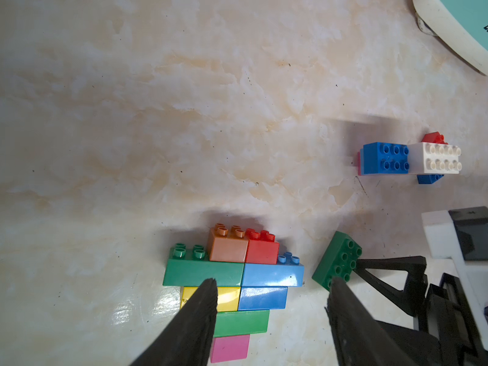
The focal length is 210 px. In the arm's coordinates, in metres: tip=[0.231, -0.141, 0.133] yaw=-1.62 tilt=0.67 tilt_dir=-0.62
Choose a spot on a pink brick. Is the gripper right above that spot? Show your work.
Pink brick: at (228, 347)
Where the gripper would land: (230, 247)
Gap right in the image ≈ 0.001 m
Gap up in the image ≈ -0.078 m
Image right, in the arm's axes = (cos(yaw), sin(yaw)) = (cos(-1.62), sin(-1.62)) = (-0.049, -0.999)
Image up, in the arm's axes = (-sin(yaw), cos(yaw)) = (0.999, -0.049)
Move = gap right × image right + gap up × image up = 0.001 × (-0.049, -0.999) + (-0.078) × (0.999, -0.049) = (-0.078, 0.003) m
New position = tip + move = (0.231, -0.141) + (-0.078, 0.003) = (0.153, -0.138) m
Length of the move = √((-0.078)² + 0.003²) = 0.078 m
Lined up (within 0.02 m)? 0.078 ≥ 0.02, so no
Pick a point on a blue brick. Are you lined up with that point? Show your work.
Blue brick: at (257, 298)
Where the gripper would land: (230, 247)
Gap right in the image ≈ 0.025 m
Gap up in the image ≈ -0.045 m
Image right, in the arm's axes = (cos(yaw), sin(yaw)) = (cos(-1.62), sin(-1.62)) = (-0.049, -0.999)
Image up, in the arm's axes = (-sin(yaw), cos(yaw)) = (0.999, -0.049)
Move = gap right × image right + gap up × image up = 0.025 × (-0.049, -0.999) + (-0.045) × (0.999, -0.049) = (-0.046, -0.023) m
New position = tip + move = (0.231, -0.141) + (-0.046, -0.023) = (0.185, -0.164) m
Length of the move = √((-0.046)² + (-0.023)²) = 0.051 m
Lined up (within 0.02 m)? 0.051 ≥ 0.02, so no
